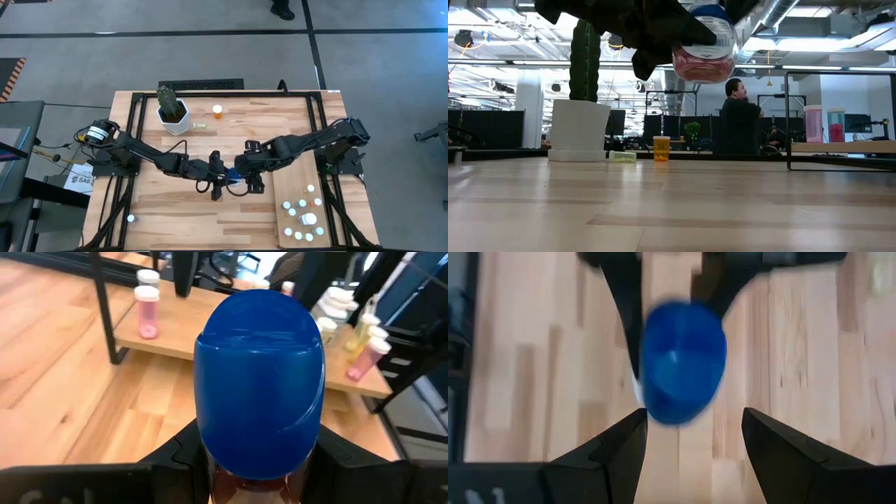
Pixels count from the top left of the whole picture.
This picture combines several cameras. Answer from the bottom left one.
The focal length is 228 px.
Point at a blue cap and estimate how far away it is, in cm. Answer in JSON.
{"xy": [259, 371], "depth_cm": 5.7}
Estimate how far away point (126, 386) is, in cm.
29.2
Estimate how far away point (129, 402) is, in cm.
27.6
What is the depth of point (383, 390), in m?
0.33
